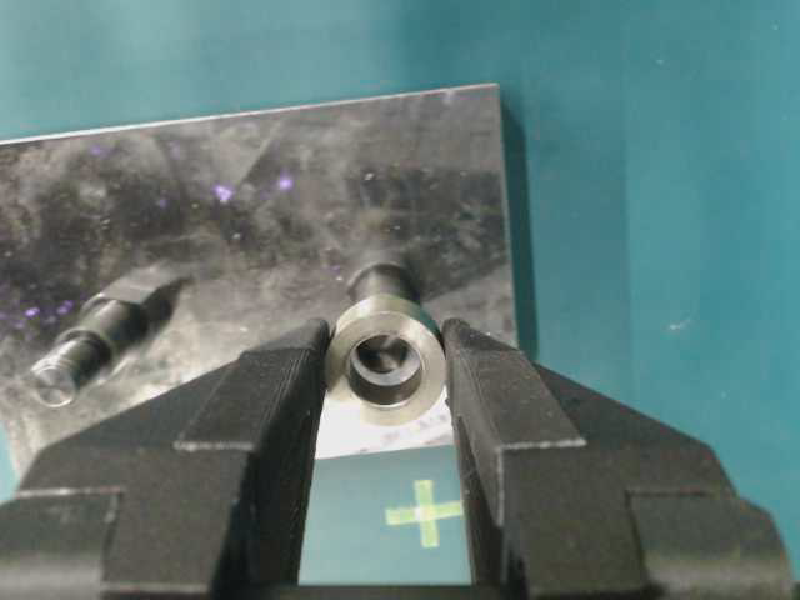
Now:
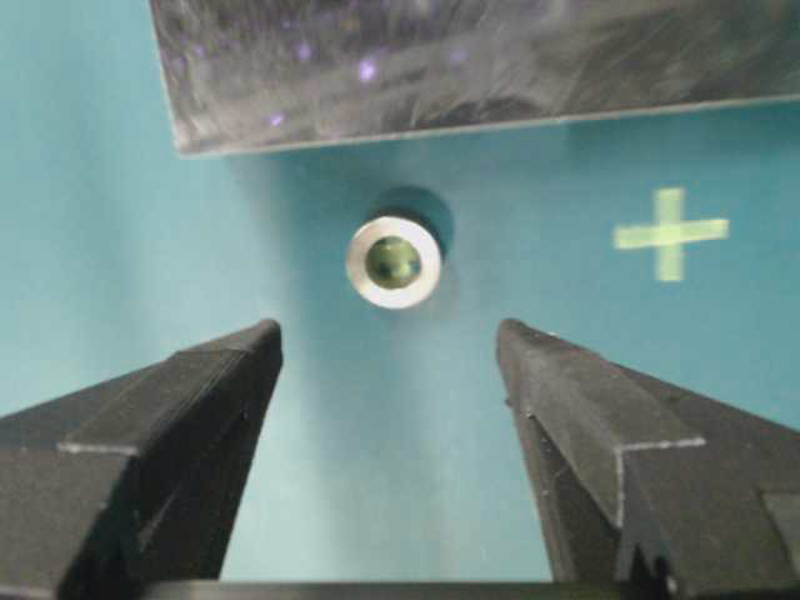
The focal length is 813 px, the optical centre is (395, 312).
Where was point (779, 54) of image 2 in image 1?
hidden
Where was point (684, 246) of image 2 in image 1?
[438, 521]
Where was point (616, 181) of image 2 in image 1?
[382, 476]
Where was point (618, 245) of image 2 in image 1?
[388, 522]
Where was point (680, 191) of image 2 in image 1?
[432, 482]
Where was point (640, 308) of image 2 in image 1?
[411, 567]
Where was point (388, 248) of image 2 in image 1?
hidden
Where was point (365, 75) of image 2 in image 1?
hidden
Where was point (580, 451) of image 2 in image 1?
on the gripper
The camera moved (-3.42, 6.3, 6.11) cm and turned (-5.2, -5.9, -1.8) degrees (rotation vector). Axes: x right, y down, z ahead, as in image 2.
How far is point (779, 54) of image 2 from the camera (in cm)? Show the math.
In image 1: hidden, so can't triangulate
Depth ≈ 17.0 cm
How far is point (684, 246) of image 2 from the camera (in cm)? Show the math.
In image 1: (438, 521)
Lens distortion: small
Corrected for the turn = (438, 521) rotated by (5.2, 5.9, 1.8) degrees = (516, 448)
Disparity in y = 448 - 246 = 202 px
Pixels from centre = 448 - 312 = 136 px
Depth = (focal length · move down - pixels from centre · move ahead) / disparity = (813 · 6.3 - 136 · 6.11) / 202 = (5121.9 - 830.96) / 202 = 4290.94 / 202 = 21.2 cm
